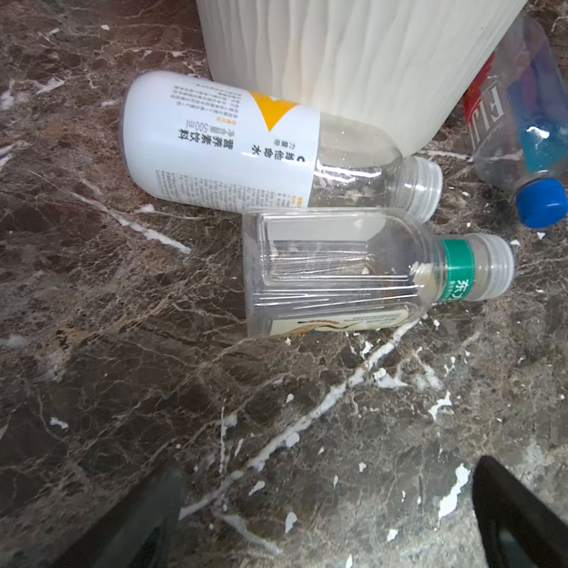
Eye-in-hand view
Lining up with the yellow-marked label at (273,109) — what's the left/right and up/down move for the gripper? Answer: left by 26 mm; up by 86 mm
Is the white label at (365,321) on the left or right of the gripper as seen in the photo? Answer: right
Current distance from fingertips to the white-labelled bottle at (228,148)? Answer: approximately 152 mm
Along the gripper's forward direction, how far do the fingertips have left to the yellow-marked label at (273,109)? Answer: approximately 143 mm
